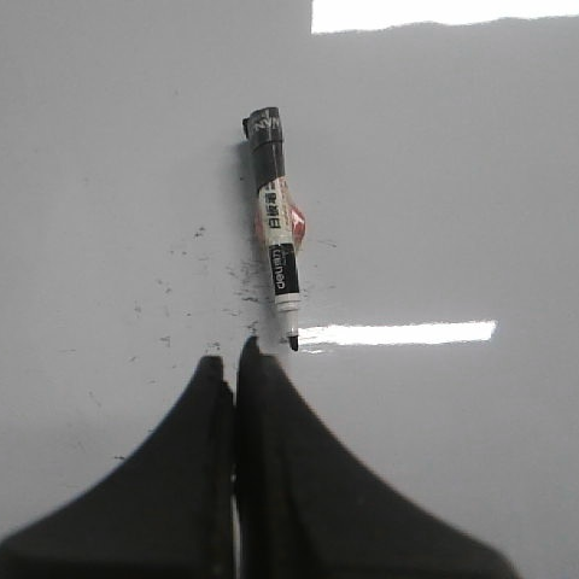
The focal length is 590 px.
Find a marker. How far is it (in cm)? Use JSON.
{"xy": [262, 127], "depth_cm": 33.4}
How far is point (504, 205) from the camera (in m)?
0.353
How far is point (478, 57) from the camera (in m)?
0.371
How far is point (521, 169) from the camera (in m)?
0.357
